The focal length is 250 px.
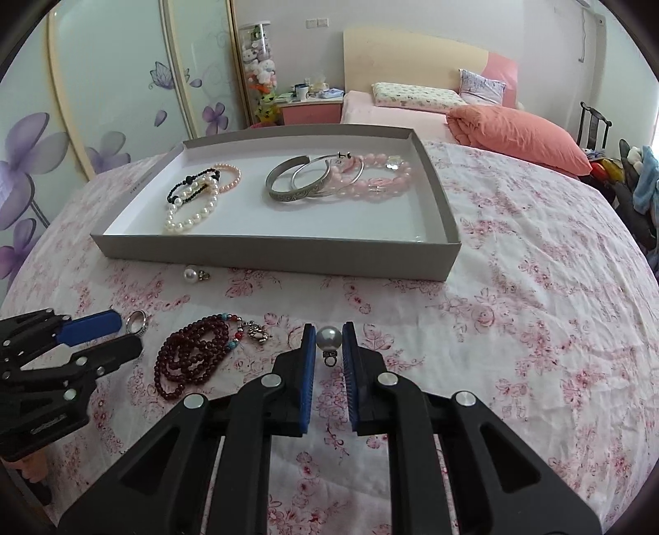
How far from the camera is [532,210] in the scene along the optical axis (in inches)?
8.20

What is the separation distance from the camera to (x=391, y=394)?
6.6 centimetres

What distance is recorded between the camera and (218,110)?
1.457m

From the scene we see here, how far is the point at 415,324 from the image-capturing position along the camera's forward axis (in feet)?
0.460

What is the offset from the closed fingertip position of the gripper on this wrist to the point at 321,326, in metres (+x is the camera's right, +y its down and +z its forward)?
(-0.005, -0.003, 0.015)

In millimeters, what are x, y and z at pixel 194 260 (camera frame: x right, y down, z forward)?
(-101, -5, 172)

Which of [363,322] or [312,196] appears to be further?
[312,196]

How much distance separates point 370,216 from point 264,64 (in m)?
2.014

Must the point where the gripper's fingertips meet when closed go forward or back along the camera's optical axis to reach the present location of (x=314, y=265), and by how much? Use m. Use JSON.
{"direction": "forward", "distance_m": 0.030}

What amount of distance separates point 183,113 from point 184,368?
1.610m

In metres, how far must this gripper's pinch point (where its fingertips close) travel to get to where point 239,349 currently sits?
0.054

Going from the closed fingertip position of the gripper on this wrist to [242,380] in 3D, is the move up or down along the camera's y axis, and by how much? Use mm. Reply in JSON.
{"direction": "down", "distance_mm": 25}

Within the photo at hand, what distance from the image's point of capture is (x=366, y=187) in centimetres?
21.8

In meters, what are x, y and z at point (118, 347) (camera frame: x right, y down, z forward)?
(-0.129, 0.049, 0.110)

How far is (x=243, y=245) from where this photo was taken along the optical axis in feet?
0.495

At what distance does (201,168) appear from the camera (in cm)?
29.2

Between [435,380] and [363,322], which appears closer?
[435,380]

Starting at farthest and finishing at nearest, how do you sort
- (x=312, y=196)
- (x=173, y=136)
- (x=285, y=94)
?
(x=285, y=94), (x=173, y=136), (x=312, y=196)

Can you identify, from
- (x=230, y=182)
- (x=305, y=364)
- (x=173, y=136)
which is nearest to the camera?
(x=305, y=364)

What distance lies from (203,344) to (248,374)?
0.110 ft

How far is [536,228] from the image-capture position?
0.620ft

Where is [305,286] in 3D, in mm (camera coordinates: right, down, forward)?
(-15, 12, 163)

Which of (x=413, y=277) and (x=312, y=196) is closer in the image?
(x=413, y=277)

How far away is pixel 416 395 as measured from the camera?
63 millimetres

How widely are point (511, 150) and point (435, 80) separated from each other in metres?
1.219

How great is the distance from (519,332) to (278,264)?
166 mm

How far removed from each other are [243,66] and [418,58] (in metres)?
1.381
